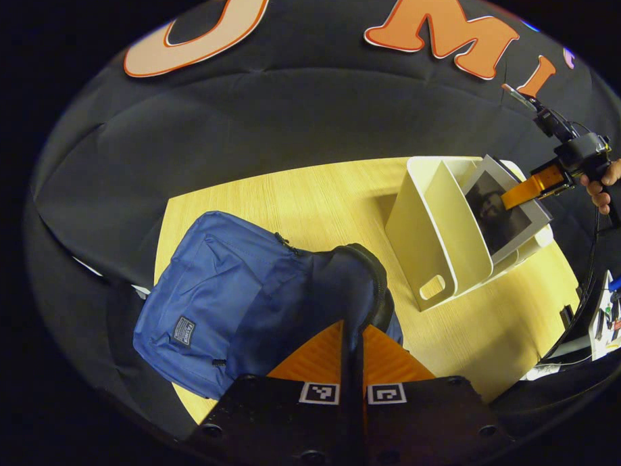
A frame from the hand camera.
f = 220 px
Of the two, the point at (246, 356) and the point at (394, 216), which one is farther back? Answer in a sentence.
Of the point at (246, 356) and the point at (394, 216), the one with the larger depth is the point at (394, 216).
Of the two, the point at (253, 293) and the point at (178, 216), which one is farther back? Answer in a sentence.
Of the point at (253, 293) and the point at (178, 216), the one with the larger depth is the point at (178, 216).
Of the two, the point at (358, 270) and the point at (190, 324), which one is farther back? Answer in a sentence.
Of the point at (358, 270) and the point at (190, 324), the one with the larger depth is the point at (190, 324).
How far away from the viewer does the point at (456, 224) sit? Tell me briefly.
The depth at the point at (456, 224) is 32.3 centimetres.
